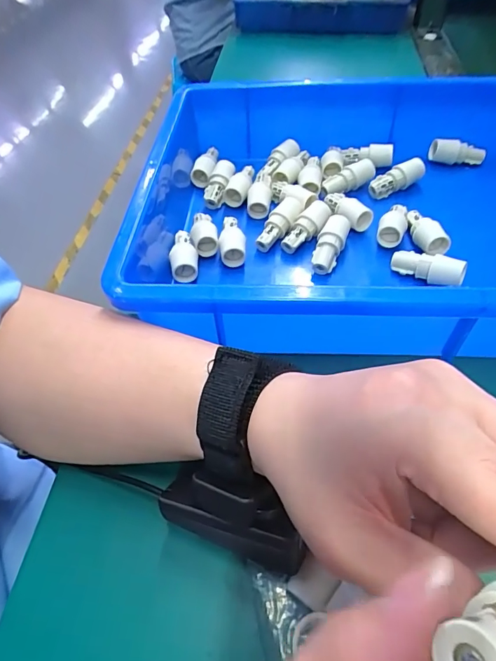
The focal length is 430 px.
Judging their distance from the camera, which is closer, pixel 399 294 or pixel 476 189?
pixel 399 294

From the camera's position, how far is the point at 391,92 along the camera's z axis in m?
0.41

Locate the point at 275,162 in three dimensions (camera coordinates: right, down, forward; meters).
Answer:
(0.027, -0.167, 0.423)

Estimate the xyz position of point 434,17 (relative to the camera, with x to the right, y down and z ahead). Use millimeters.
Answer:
(301, -507, 692)

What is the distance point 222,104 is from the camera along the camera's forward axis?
448 mm

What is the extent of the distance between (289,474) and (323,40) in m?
0.89

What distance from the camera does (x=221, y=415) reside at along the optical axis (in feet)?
0.60

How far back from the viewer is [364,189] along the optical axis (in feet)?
1.36

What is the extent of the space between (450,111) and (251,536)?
43.1cm

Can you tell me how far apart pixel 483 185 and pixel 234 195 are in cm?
25.0

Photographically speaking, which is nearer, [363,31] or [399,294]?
[399,294]

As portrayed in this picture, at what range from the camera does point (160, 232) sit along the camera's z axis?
1.176 feet

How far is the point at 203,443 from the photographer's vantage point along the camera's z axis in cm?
19.0

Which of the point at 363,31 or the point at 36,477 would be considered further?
the point at 363,31

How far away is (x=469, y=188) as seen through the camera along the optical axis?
1.381 ft

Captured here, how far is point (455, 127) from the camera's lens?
1.428 feet

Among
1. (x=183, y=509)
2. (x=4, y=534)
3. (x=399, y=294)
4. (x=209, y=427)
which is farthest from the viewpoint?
(x=4, y=534)

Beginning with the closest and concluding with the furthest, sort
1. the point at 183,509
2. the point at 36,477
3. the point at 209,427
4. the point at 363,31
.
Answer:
1. the point at 209,427
2. the point at 183,509
3. the point at 36,477
4. the point at 363,31

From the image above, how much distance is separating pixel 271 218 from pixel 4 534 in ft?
1.04

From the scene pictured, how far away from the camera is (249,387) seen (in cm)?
18.5

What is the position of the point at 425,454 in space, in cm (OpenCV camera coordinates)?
(4.7, 3.3, 11.3)

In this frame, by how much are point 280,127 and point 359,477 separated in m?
0.44

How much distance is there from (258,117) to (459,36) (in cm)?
53.6
